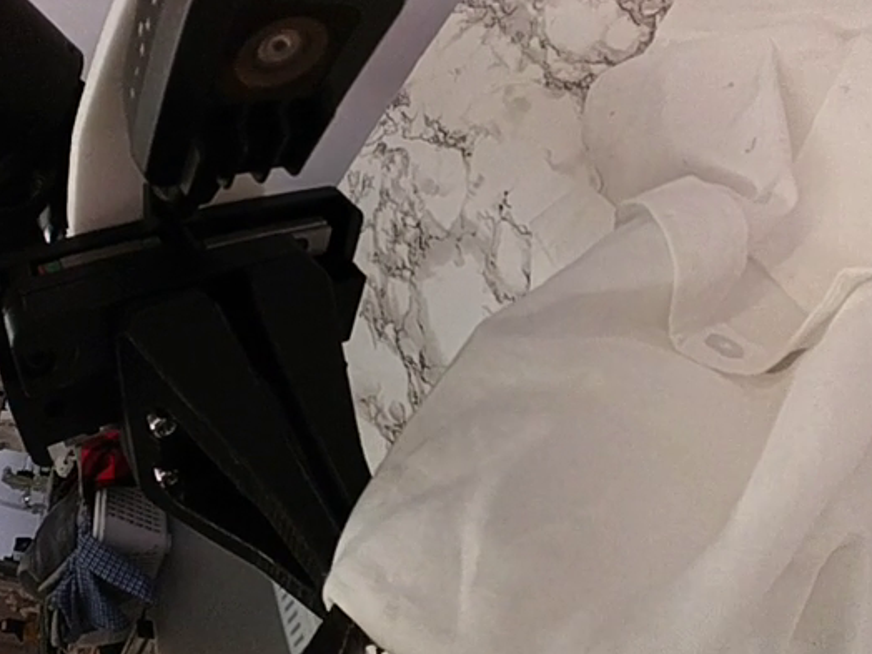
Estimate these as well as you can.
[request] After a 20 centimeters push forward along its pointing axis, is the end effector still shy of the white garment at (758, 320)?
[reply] No.
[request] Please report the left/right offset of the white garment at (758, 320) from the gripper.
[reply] Right: 111 millimeters.
